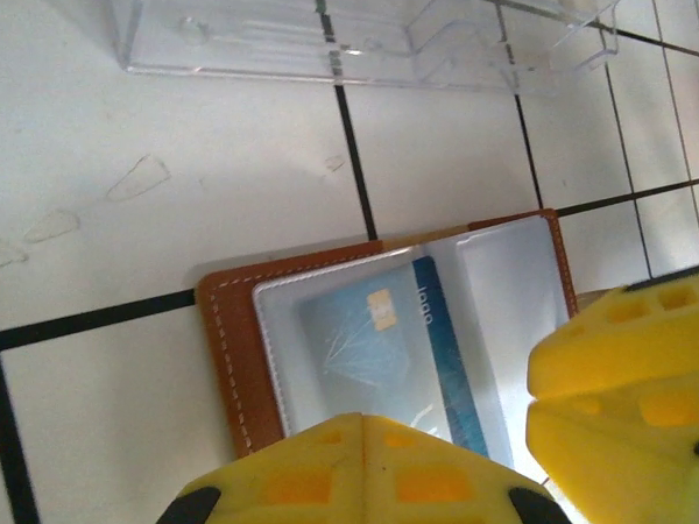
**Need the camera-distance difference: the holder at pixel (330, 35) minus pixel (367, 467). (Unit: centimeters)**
by 7.5 centimetres

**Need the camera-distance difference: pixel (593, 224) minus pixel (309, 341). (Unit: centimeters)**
by 11.2 centimetres

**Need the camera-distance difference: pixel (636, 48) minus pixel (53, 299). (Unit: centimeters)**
by 20.0 centimetres

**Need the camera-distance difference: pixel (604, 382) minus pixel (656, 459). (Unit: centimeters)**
by 4.1 centimetres

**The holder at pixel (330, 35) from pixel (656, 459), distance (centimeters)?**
I'd say 13.7 centimetres.

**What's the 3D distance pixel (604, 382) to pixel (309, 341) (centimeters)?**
Approximately 7.8 centimetres.

